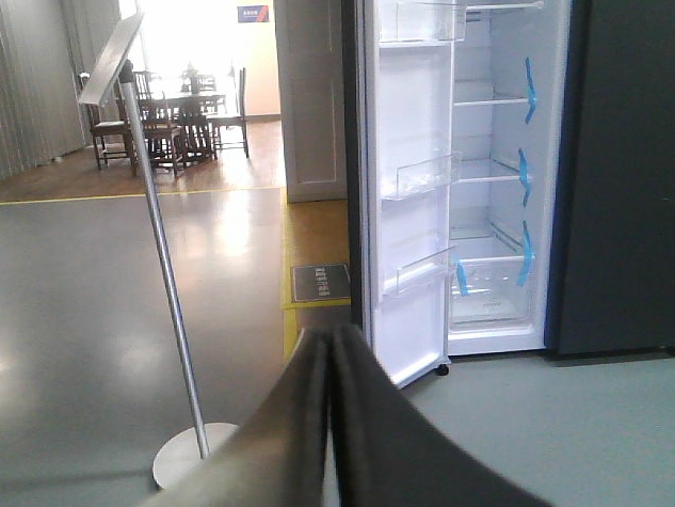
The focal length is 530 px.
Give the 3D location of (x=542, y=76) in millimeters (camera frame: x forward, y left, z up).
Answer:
(1639, -633, 549)

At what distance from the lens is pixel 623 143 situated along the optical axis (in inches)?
61.57

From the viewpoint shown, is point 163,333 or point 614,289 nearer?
point 614,289

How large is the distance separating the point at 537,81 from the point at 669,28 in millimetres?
361

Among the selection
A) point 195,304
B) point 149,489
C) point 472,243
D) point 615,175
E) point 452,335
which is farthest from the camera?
point 195,304

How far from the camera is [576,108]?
1.539m

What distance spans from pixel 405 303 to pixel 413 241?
19.0 centimetres

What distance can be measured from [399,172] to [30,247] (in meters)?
2.910

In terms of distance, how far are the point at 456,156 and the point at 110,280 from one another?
2008 millimetres

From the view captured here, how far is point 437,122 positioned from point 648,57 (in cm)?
62.1

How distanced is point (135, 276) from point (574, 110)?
2.196 metres

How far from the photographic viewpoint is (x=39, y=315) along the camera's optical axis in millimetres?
2398

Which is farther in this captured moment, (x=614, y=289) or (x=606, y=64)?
(x=614, y=289)

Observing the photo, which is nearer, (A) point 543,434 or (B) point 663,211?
(A) point 543,434

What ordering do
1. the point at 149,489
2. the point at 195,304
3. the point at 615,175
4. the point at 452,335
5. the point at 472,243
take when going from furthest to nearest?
1. the point at 195,304
2. the point at 472,243
3. the point at 452,335
4. the point at 615,175
5. the point at 149,489

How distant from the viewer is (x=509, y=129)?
190.7 centimetres

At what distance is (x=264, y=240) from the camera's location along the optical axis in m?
3.227

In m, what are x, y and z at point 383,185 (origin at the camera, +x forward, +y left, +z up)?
(1.396, -0.121, 0.181)

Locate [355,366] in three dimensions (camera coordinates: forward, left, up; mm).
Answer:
(86, -3, -18)

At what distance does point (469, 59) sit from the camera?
6.542ft

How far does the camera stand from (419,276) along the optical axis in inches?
60.62

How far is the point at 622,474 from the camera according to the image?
1344mm

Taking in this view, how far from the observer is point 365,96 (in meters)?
1.259
